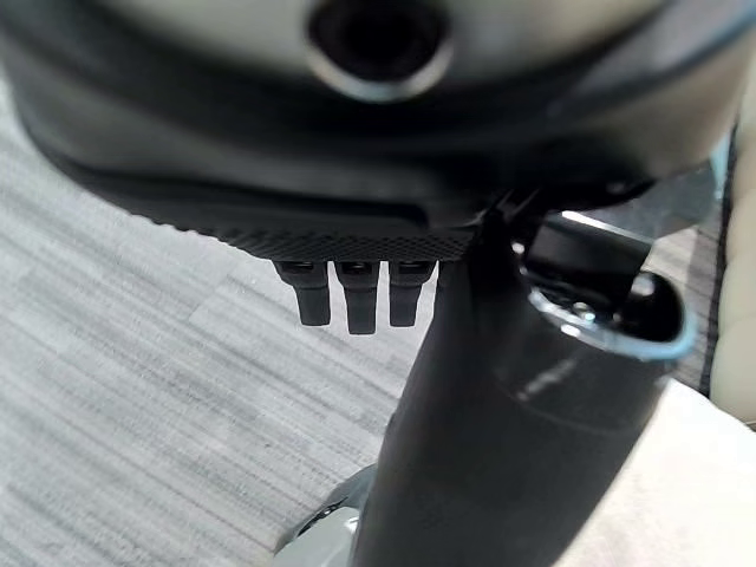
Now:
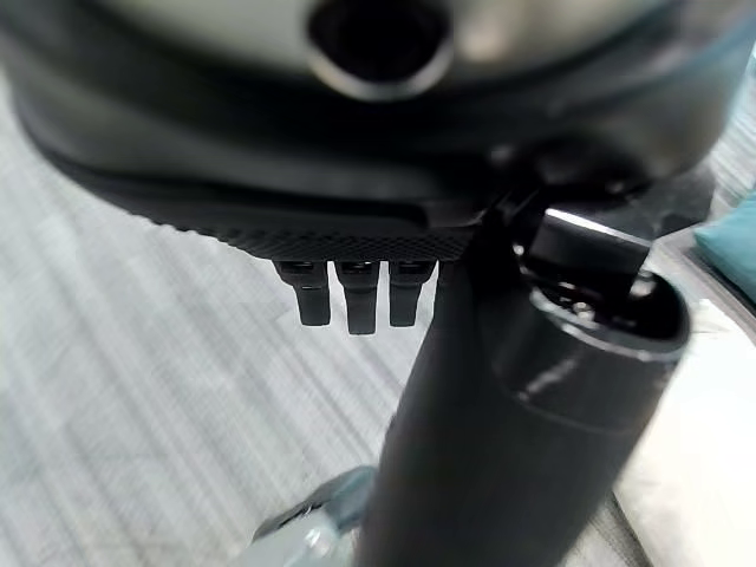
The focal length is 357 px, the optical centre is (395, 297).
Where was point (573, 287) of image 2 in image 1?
on the gripper
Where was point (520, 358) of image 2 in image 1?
on the gripper
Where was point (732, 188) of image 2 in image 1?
hidden
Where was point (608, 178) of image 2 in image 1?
on the gripper
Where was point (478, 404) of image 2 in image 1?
on the gripper
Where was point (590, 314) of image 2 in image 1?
on the gripper
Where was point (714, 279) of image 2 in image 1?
hidden
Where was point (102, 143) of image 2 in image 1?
on the gripper
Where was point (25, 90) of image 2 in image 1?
on the gripper
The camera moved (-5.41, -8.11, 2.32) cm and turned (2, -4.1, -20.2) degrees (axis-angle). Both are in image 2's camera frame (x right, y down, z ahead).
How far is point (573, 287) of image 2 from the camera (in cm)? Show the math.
Same point in image 1: it moves with the camera, so can't triangulate
Estimated depth ≈ 6.6 cm
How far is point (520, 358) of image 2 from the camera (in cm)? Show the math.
Same point in image 1: it moves with the camera, so can't triangulate
Estimated depth ≈ 6.8 cm
